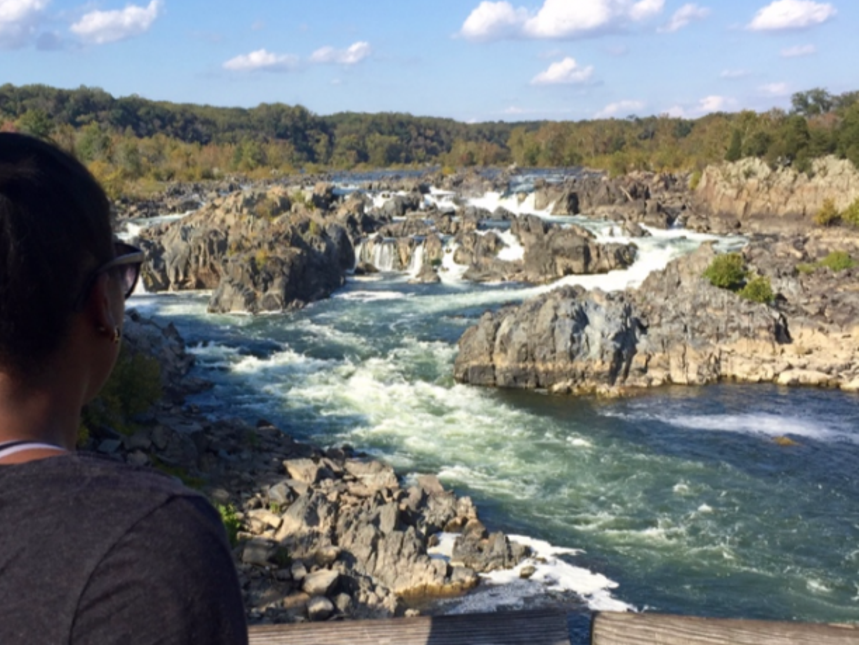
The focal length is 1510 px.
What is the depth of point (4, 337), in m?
1.069
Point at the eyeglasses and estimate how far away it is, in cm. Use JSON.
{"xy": [120, 264], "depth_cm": 112.3}
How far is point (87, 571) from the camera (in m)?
0.961
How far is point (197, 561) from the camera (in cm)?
97.1
